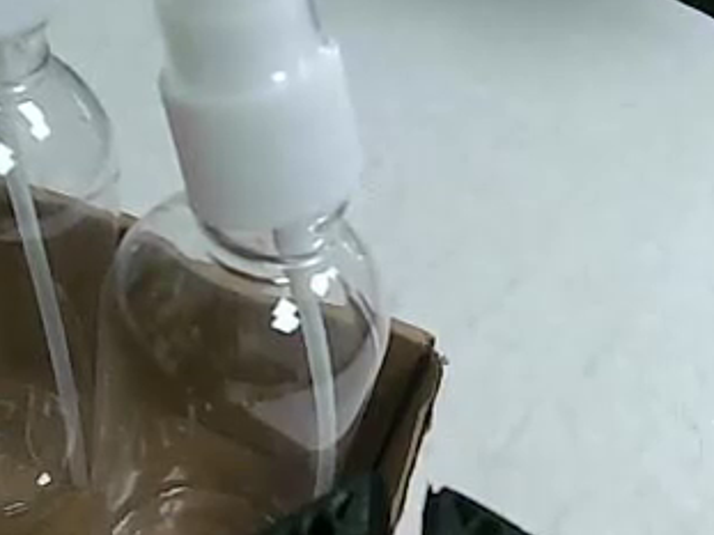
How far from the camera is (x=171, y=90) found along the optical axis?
0.406ft

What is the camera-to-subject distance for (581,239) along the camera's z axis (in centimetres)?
31.2

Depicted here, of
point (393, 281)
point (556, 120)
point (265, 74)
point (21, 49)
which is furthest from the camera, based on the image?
point (556, 120)

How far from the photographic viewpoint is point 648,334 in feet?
0.95

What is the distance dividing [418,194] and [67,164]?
0.533 ft

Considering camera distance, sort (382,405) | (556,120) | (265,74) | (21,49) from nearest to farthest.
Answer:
(265,74), (21,49), (382,405), (556,120)

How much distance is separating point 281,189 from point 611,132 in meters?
0.26

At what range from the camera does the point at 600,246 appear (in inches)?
12.31

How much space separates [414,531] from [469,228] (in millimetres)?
107

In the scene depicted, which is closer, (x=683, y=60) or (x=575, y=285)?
(x=575, y=285)

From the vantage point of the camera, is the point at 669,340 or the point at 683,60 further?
the point at 683,60

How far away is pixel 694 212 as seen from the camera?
335 mm

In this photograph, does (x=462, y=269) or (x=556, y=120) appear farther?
(x=556, y=120)

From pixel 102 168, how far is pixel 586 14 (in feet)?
0.93

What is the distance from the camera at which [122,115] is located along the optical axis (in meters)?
0.31

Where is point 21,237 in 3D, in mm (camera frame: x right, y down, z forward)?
(-50, -4, 164)

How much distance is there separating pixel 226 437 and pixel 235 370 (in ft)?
0.05

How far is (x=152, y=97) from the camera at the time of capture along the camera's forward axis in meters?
0.31

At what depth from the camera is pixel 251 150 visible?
121mm

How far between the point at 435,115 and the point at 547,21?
0.09 m

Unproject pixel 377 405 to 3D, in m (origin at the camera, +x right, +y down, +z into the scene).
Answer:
(0.004, 0.027, 0.205)

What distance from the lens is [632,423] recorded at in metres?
0.26

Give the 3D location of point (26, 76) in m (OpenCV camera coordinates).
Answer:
(-0.045, -0.026, 0.150)
